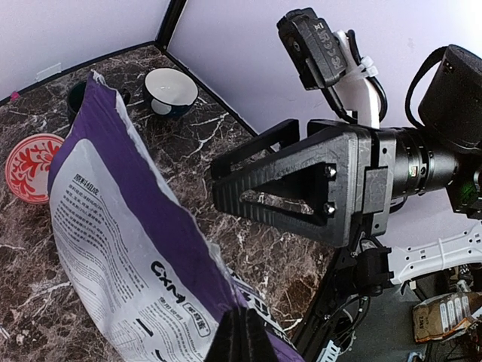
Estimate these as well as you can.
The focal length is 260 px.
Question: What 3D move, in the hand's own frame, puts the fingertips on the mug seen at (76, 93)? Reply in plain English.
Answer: To bring the fingertips to the mug seen at (76, 93), the gripper must move 26.9 cm to the left, 7.5 cm up and 32.5 cm forward.

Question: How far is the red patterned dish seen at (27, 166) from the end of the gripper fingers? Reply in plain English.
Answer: From the end effector fingertips to the red patterned dish it is 40.2 cm.

